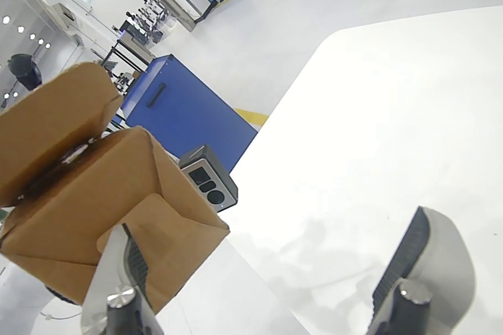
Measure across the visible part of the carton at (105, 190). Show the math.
True size ≈ 8.3 cm
Opposite edges: (15, 262), (161, 146)
Apparent size = √((161 − 15)² + (262 − 146)²) = 186 px
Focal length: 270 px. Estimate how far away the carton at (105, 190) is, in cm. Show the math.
Depth = focal length × true size / apparent size = 270 × 8.3 / 186 = 12.0 cm
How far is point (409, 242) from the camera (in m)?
0.09
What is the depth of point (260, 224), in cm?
53.5
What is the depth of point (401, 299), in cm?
7.2
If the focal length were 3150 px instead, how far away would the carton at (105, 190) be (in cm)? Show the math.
Depth = focal length × true size / apparent size = 3150 × 8.3 / 186 = 140.6 cm
